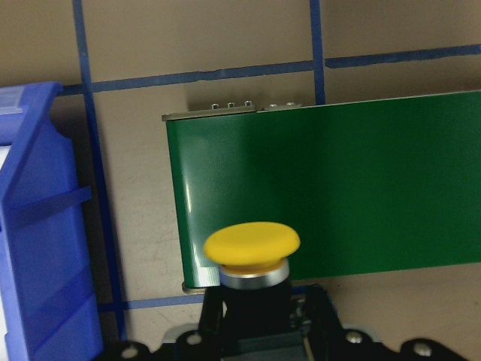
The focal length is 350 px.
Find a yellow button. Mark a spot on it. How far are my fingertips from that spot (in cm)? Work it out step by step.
Where the fingertips would meet: at (269, 307), depth: about 16.0 cm
Yellow button: at (254, 244), depth: about 14.2 cm
Forward = object depth - fingertip depth = 14.2 - 16.0 = -1.8 cm
Right of the fingertips: about -0.8 cm
Down from the fingertips: about -3.2 cm
Straight-line distance = sqrt(forward^2 + right^2 + down^2) = sqrt((-1.8)^2 + (-0.8)^2 + (-3.2)^2) = 3.8 cm
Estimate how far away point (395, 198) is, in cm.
30.5
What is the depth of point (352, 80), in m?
0.36
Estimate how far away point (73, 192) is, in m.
0.34
